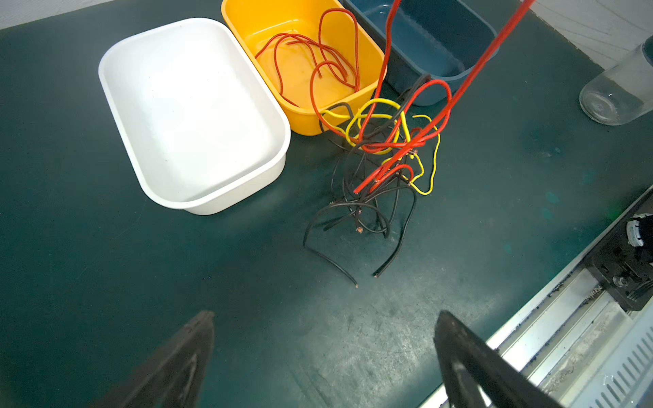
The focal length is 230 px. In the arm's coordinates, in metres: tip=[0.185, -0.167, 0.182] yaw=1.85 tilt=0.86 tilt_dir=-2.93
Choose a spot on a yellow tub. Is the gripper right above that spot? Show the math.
Yellow tub: at (257, 19)
Spot straight below the gripper: (308, 309)
Gap right in the picture ≈ -0.090 m
Gap up in the picture ≈ 0.411 m
Picture right, in the arm's axes = (cos(yaw), sin(yaw)) = (cos(1.85), sin(1.85)) = (-0.276, 0.961)
Picture up, in the arm's axes = (-sin(yaw), cos(yaw)) = (-0.961, -0.276)
Move = gap right × picture right + gap up × picture up = -0.090 × (-0.276, 0.961) + 0.411 × (-0.961, -0.276) = (-0.370, -0.200) m
Target = tip + move = (0.185, -0.167) + (-0.370, -0.200) = (-0.185, -0.367) m
Length of the move = √((-0.370)² + (-0.200)²) = 0.421 m
Lined up (within 0.02 m)? 0.421 ≥ 0.02, so no
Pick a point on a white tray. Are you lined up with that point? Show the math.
White tray: at (200, 118)
Spot straight below the gripper: (308, 309)
Gap right in the picture ≈ -0.160 m
Gap up in the picture ≈ 0.238 m
Picture right, in the arm's axes = (cos(yaw), sin(yaw)) = (cos(1.85), sin(1.85)) = (-0.276, 0.961)
Picture up, in the arm's axes = (-sin(yaw), cos(yaw)) = (-0.961, -0.276)
Move = gap right × picture right + gap up × picture up = -0.160 × (-0.276, 0.961) + 0.238 × (-0.961, -0.276) = (-0.185, -0.219) m
Target = tip + move = (0.185, -0.167) + (-0.185, -0.219) = (0.000, -0.386) m
Length of the move = √((-0.185)² + (-0.219)²) = 0.287 m
Lined up (within 0.02 m)? 0.287 ≥ 0.02, so no
